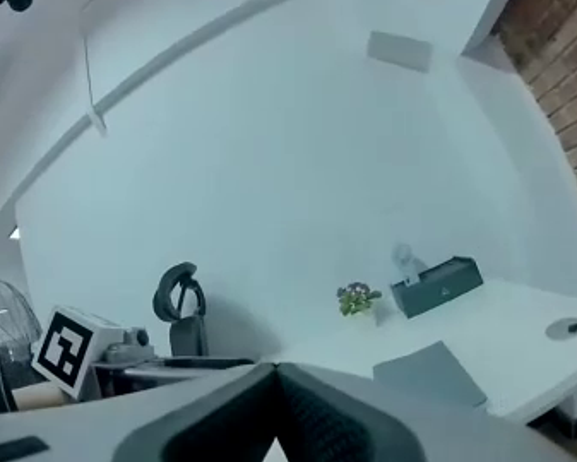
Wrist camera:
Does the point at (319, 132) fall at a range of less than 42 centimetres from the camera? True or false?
False.
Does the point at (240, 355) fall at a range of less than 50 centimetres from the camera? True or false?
False.
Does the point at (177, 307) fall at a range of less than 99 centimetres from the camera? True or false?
True.
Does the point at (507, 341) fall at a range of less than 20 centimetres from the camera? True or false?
False.
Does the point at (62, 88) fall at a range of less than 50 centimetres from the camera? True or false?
False.
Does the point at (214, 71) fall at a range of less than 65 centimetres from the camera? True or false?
False.
